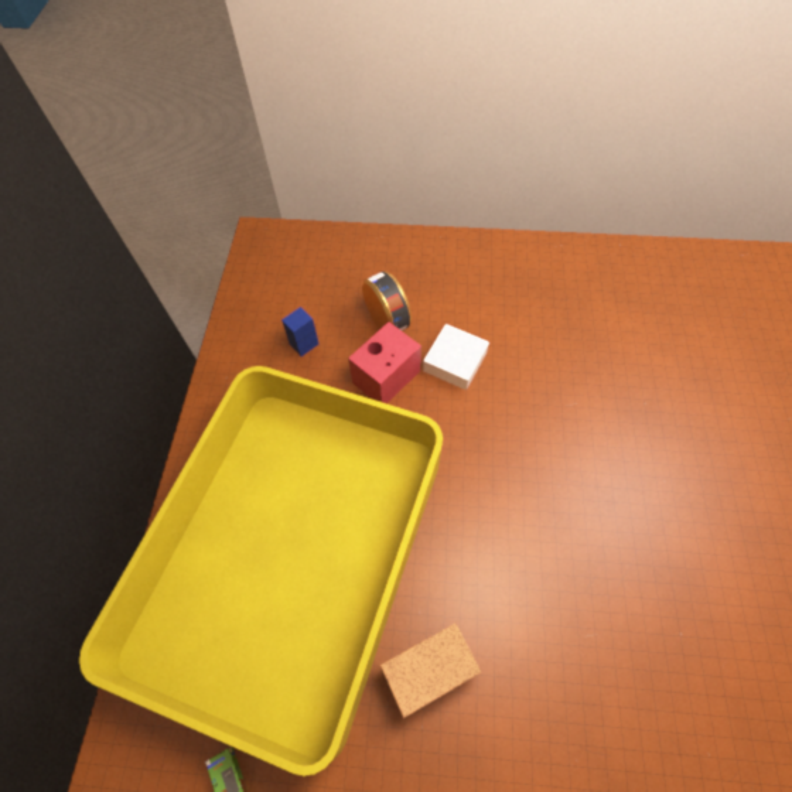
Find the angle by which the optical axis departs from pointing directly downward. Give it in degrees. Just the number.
29
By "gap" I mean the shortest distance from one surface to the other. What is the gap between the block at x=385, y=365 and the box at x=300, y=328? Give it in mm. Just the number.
80
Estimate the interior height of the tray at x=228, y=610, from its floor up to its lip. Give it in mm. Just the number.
68
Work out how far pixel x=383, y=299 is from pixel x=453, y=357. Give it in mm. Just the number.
120
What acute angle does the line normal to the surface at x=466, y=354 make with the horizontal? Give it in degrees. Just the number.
90
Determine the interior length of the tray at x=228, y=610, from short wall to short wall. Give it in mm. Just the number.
355
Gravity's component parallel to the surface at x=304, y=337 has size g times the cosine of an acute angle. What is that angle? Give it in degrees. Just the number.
0
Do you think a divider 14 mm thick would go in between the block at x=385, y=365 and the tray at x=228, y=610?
yes
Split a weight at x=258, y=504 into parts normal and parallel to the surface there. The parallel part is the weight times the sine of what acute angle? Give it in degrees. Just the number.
0
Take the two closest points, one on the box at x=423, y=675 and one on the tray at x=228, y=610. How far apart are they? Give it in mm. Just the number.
11
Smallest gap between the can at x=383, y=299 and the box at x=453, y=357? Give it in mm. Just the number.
42
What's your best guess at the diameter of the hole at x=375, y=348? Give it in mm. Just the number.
20
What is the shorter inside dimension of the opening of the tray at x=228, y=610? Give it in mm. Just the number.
252
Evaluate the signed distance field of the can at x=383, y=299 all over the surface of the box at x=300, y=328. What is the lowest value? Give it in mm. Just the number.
85
